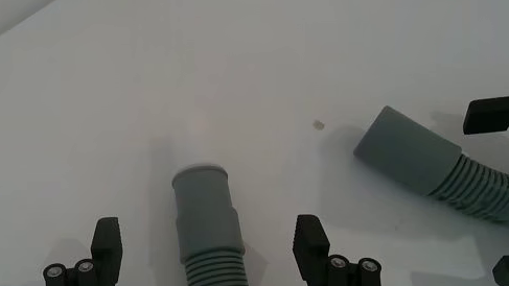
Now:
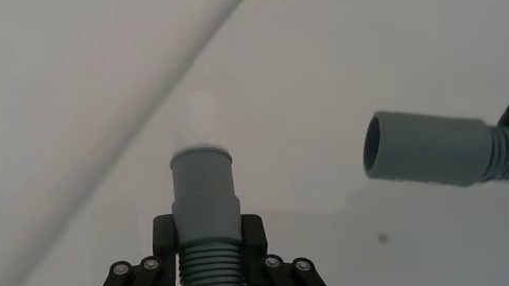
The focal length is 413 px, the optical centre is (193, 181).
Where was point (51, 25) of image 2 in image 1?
out of view
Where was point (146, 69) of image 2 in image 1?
out of view
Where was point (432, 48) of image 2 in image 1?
out of view
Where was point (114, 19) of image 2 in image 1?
out of view
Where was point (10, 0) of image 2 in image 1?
out of view
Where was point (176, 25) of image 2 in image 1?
out of view
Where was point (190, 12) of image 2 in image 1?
out of view
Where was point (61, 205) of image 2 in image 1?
out of view
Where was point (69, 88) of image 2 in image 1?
out of view
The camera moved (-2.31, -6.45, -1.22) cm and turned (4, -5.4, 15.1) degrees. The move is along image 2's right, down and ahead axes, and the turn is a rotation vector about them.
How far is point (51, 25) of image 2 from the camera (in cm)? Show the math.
Match in image 1: out of view, so can't triangulate
Estimated depth ~ 26.7 cm
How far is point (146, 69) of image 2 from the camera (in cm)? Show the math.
Match in image 1: out of view, so can't triangulate
Estimated depth ~ 30.7 cm
